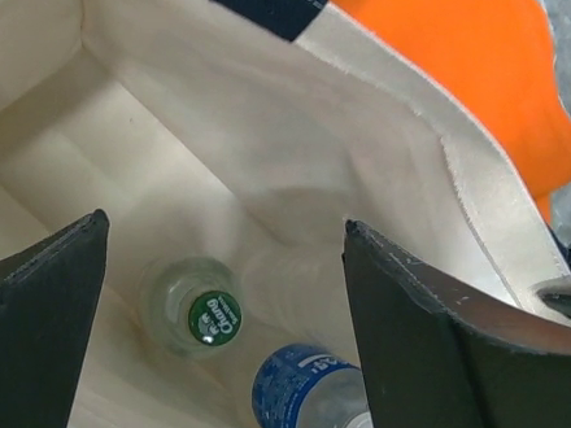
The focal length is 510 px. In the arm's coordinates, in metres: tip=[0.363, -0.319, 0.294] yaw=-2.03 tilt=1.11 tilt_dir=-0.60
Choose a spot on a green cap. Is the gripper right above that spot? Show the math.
Green cap: at (216, 310)
Where the gripper would land: (144, 258)
Error right in the picture ≈ 0.023 m
Error up in the picture ≈ -0.030 m
Picture right, in the arm's axes = (cos(yaw), sin(yaw)) = (cos(-2.03), sin(-2.03)) = (-0.443, -0.896)
Picture up, in the arm's axes = (-sin(yaw), cos(yaw)) = (0.896, -0.443)
Move = error right × picture right + error up × picture up = 0.023 × (-0.443, -0.896) + (-0.030) × (0.896, -0.443) = (-0.037, -0.007) m
New position = tip + move = (0.363, -0.319) + (-0.037, -0.007) = (0.326, -0.326) m
Length of the move = √((-0.037)² + (-0.007)²) = 0.038 m
Lined up (within 0.02 m)? 0.038 ≥ 0.02, so no
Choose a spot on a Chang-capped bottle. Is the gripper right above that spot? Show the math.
Chang-capped bottle: at (190, 308)
Where the gripper would land: (144, 258)
Error right in the picture ≈ 0.010 m
Error up in the picture ≈ -0.030 m
Picture right, in the arm's axes = (cos(yaw), sin(yaw)) = (cos(-2.03), sin(-2.03)) = (-0.443, -0.896)
Picture up, in the arm's axes = (-sin(yaw), cos(yaw)) = (0.896, -0.443)
Move = error right × picture right + error up × picture up = 0.010 × (-0.443, -0.896) + (-0.030) × (0.896, -0.443) = (-0.031, 0.004) m
New position = tip + move = (0.363, -0.319) + (-0.031, 0.004) = (0.332, -0.315) m
Length of the move = √((-0.031)² + 0.004²) = 0.031 m
Lined up (within 0.02 m)? 0.031 ≥ 0.02, so no
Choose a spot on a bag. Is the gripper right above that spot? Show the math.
Bag: at (86, 53)
Where the gripper would land: (144, 258)
Error right in the picture ≈ -0.056 m
Error up in the picture ≈ 0.158 m
Picture right, in the arm's axes = (cos(yaw), sin(yaw)) = (cos(-2.03), sin(-2.03)) = (-0.443, -0.896)
Picture up, in the arm's axes = (-sin(yaw), cos(yaw)) = (0.896, -0.443)
Move = error right × picture right + error up × picture up = -0.056 × (-0.443, -0.896) + 0.158 × (0.896, -0.443) = (0.166, -0.020) m
New position = tip + move = (0.363, -0.319) + (0.166, -0.020) = (0.529, -0.339) m
Length of the move = √(0.166² + (-0.020)²) = 0.167 m
Lined up (within 0.02 m)? 0.167 ≥ 0.02, so no
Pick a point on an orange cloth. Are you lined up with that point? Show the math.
Orange cloth: at (456, 9)
Where the gripper would land: (144, 258)
Error right in the picture ≈ 0.282 m
Error up in the picture ≈ 0.242 m
Picture right, in the arm's axes = (cos(yaw), sin(yaw)) = (cos(-2.03), sin(-2.03)) = (-0.443, -0.896)
Picture up, in the arm's axes = (-sin(yaw), cos(yaw)) = (0.896, -0.443)
Move = error right × picture right + error up × picture up = 0.282 × (-0.443, -0.896) + 0.242 × (0.896, -0.443) = (0.092, -0.360) m
New position = tip + move = (0.363, -0.319) + (0.092, -0.360) = (0.455, -0.679) m
Length of the move = √(0.092² + (-0.360)²) = 0.372 m
Lined up (within 0.02 m)? 0.372 ≥ 0.02, so no
